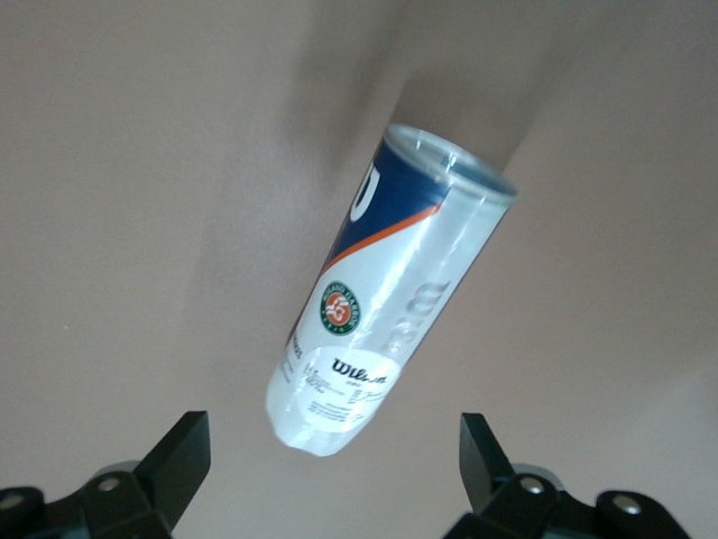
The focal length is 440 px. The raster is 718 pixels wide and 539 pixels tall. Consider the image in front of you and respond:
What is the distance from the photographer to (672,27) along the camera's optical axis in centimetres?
22.4

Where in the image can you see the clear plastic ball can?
[387,295]

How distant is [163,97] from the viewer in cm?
24.6

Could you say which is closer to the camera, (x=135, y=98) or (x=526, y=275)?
(x=135, y=98)

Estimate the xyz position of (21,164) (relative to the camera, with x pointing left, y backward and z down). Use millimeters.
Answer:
(211, -267, -68)

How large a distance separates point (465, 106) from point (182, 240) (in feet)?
0.649

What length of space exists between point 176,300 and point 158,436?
0.151 metres

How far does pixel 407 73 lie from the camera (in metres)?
0.238

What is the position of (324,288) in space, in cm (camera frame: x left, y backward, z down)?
(2.1, -23.8, 0.7)

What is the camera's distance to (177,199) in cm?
27.6

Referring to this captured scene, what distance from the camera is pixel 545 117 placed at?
247 millimetres

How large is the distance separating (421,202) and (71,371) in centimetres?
32.0

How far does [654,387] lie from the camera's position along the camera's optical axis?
0.343 meters

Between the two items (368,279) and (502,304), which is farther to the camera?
(502,304)

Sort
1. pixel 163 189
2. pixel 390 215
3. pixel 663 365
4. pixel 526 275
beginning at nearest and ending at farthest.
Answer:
1. pixel 390 215
2. pixel 163 189
3. pixel 526 275
4. pixel 663 365

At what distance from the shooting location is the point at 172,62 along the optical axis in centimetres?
23.7

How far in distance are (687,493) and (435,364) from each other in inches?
11.47

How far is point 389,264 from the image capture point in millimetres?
214
